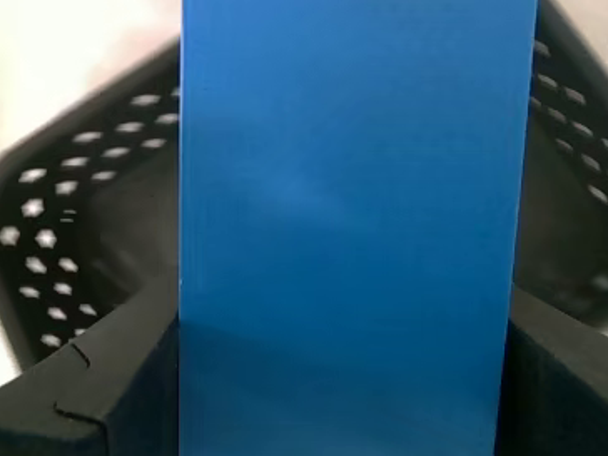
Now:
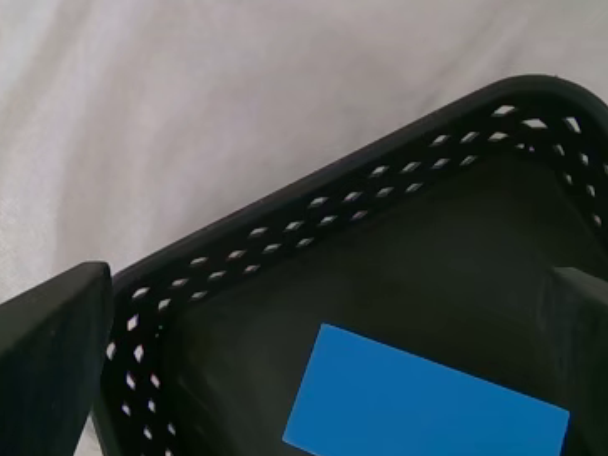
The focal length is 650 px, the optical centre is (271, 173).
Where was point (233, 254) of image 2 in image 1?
[124, 127]
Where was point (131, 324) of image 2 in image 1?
[28, 210]
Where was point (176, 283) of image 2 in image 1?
[70, 162]
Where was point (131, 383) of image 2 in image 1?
[36, 265]
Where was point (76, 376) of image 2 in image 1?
on the gripper
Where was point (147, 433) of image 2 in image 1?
[60, 313]
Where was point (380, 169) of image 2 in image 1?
hidden
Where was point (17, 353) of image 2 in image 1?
on the gripper
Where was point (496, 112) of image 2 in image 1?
out of view
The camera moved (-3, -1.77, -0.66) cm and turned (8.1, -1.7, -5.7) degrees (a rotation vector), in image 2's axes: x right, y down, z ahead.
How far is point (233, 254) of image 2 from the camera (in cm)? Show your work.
Match in image 1: (124, 127)
Lens distortion: small
Corrected for the turn = (124, 127) rotated by (-8.1, 1.7, 5.7) degrees = (145, 206)
Disparity in x = 145 − 233 = -88 px
Pixels from centre = 145 − 271 = -126 px
Depth = (focal length × move right − pixels from centre × move ahead) / disparity = (650 × (-3) − (-126) × (-0.66)) / (-88) = (-1950 − 83.16) / (-88) = -2033.16 / (-88) = 23.1 cm
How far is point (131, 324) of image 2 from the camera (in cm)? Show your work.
Match in image 1: (28, 210)
Lens distortion: small
Corrected for the turn = (28, 210) rotated by (-8.1, 1.7, 5.7) degrees = (39, 279)
Disparity in x = 39 − 131 = -92 px
Pixels from centre = 39 − 271 = -232 px
Depth = (focal length × move right − pixels from centre × move ahead) / disparity = (650 × (-3) − (-232) × (-0.66)) / (-92) = (-1950 − 153.12) / (-92) = -2103.12 / (-92) = 22.9 cm
